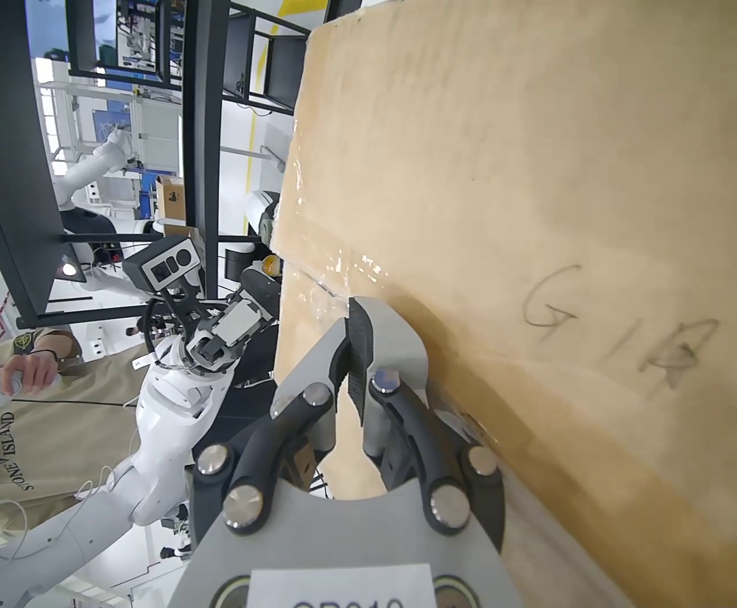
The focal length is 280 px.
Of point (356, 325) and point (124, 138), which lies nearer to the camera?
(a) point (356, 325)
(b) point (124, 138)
(a) point (356, 325)

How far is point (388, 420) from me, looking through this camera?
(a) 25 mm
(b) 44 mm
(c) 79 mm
(c) 79 mm

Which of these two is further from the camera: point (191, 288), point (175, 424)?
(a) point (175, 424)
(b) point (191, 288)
(a) point (175, 424)

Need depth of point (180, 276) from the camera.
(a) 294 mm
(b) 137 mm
(a) 294 mm

